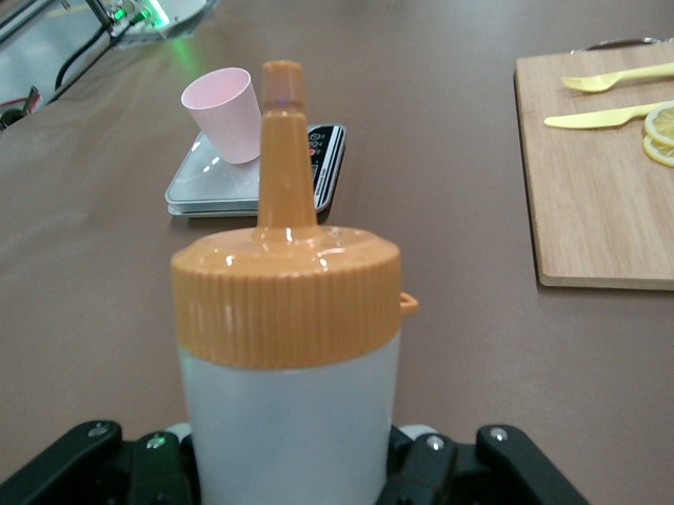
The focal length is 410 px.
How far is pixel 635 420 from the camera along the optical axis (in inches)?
10.68

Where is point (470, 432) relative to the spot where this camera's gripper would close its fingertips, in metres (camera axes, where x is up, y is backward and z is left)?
(-0.068, -0.126, -0.104)

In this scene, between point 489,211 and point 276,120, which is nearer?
point 276,120

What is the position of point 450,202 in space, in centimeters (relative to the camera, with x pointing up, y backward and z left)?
(5.3, -41.9, -11.4)

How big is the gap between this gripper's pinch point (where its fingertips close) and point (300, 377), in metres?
0.082

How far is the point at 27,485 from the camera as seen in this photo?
84 millimetres

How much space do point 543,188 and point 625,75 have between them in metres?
0.183

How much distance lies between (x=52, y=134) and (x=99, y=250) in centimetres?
36.7

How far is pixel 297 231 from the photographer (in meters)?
0.099

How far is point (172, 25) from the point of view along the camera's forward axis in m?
0.861

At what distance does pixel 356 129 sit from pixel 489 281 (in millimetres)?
272

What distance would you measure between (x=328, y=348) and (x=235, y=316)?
21mm

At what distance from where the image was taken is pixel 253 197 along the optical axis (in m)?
0.437

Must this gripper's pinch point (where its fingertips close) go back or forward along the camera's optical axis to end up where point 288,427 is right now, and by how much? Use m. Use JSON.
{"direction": "back", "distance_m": 0.073}

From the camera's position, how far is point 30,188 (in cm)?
62.1

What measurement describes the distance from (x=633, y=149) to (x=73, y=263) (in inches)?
24.66

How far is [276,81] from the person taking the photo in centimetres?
9.6

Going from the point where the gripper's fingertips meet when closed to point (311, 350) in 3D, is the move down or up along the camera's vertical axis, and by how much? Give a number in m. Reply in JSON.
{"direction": "up", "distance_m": 0.039}

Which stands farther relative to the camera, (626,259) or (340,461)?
(626,259)

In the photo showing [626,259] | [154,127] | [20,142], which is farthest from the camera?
[20,142]

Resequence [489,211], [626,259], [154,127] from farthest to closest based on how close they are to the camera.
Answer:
1. [154,127]
2. [489,211]
3. [626,259]

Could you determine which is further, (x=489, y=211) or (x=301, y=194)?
(x=489, y=211)

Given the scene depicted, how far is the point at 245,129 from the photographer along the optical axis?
434 mm

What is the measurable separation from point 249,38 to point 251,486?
82.8 cm

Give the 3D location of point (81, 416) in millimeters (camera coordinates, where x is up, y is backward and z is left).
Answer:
(-148, -369, 236)

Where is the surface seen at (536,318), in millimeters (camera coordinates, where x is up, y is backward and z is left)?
(-52, -328, -159)

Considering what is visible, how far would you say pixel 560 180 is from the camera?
0.382 m
